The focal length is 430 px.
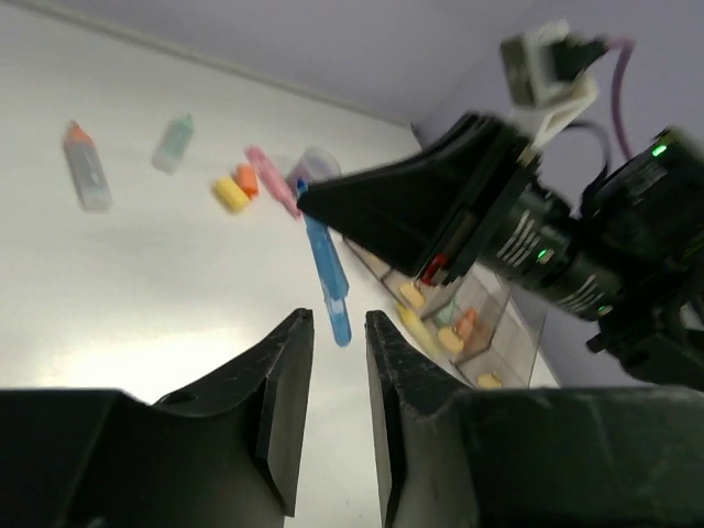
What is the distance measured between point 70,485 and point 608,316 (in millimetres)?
301

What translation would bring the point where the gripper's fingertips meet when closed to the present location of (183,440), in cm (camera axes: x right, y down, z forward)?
(-1.3, 0.3, -10.2)

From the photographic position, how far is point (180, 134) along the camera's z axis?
0.501 meters

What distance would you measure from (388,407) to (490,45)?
97.2cm

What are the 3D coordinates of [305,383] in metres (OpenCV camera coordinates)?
(-0.015, 0.035, 0.132)

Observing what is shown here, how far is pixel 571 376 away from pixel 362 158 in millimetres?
545

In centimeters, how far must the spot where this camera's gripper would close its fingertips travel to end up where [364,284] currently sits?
42.3

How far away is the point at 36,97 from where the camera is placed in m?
0.423

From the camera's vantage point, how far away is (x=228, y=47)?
2.159ft

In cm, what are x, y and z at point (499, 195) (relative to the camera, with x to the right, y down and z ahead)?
(7.6, -3.9, 22.6)

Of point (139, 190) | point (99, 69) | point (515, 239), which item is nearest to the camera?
point (515, 239)

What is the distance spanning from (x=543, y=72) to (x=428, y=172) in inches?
3.14

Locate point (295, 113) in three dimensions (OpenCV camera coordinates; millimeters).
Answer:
(-97, -254, 697)

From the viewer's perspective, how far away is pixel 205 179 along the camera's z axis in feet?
1.639

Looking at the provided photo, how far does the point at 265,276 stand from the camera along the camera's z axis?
478mm

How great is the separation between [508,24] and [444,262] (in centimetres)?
79.6

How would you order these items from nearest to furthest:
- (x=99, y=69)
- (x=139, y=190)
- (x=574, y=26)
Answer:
(x=139, y=190), (x=99, y=69), (x=574, y=26)

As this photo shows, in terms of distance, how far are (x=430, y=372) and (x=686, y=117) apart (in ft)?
2.588

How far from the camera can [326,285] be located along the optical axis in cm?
26.6

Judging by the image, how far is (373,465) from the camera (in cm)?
43.0

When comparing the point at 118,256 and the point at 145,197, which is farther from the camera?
the point at 145,197

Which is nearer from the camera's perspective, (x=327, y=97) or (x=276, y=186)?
(x=276, y=186)

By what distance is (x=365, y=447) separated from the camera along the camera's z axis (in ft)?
1.433

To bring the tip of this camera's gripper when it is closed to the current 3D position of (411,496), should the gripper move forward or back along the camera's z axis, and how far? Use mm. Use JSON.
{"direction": "back", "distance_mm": 91}

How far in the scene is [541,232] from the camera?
0.247 meters

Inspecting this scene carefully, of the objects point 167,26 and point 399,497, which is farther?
point 167,26

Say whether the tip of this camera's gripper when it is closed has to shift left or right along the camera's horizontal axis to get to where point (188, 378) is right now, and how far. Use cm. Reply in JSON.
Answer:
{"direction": "left", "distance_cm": 13.7}
